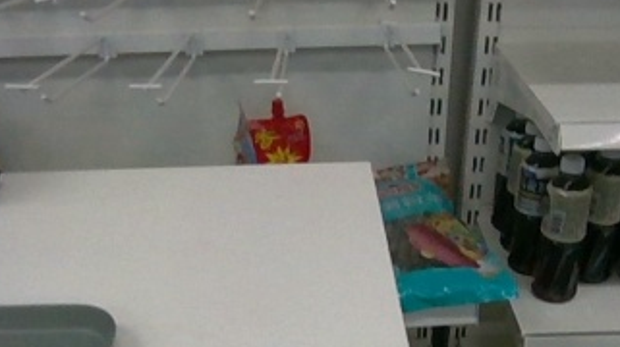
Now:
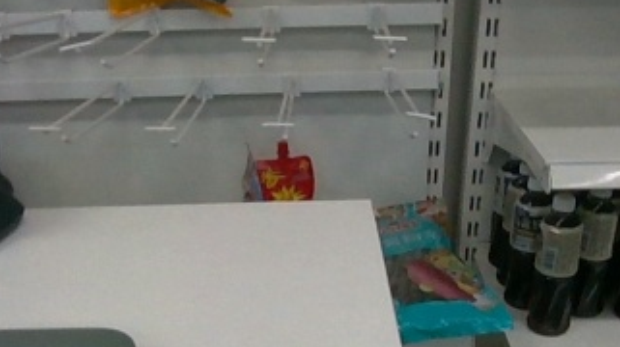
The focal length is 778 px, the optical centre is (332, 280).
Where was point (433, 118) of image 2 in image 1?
[435, 74]
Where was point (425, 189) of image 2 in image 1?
[427, 150]
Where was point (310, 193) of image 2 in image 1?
[306, 154]
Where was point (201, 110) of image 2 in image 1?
[191, 67]
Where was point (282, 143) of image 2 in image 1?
[277, 102]
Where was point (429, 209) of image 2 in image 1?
[430, 170]
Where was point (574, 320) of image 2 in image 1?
[581, 287]
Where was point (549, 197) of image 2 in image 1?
[557, 158]
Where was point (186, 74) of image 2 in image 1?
[174, 28]
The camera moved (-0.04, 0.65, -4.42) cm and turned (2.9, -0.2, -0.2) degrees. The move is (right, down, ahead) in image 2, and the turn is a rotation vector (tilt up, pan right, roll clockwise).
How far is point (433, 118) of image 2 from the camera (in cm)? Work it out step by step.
In image 1: (435, 74)
Lens distortion: small
Without the rotation = (435, 74) rotated by (-2.9, 0.2, 0.2) degrees = (437, 116)
Disparity in x = 437 - 433 = 4 px, too small to triangulate
Estimated depth: about 120.0 cm
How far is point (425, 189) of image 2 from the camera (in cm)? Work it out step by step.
In image 1: (427, 150)
Lens distortion: small
Without the rotation = (427, 150) rotated by (-2.9, 0.2, 0.2) degrees = (429, 190)
Disparity in x = 429 - 425 = 4 px, too small to triangulate
Estimated depth: about 126.0 cm
